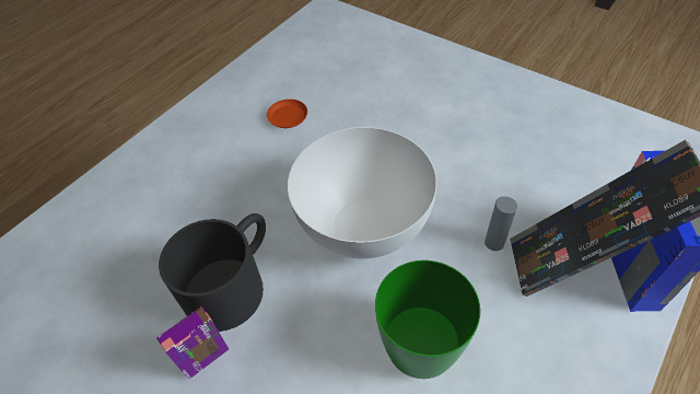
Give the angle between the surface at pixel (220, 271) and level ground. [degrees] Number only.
0
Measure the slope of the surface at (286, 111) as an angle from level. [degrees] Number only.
2
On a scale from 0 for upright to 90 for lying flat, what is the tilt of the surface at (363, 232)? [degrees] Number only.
90
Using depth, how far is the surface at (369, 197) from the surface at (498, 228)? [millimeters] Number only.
160
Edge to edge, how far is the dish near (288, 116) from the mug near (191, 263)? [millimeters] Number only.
180
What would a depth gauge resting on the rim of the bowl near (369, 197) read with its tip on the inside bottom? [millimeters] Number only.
81
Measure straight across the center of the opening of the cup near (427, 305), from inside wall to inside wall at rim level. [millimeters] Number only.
89
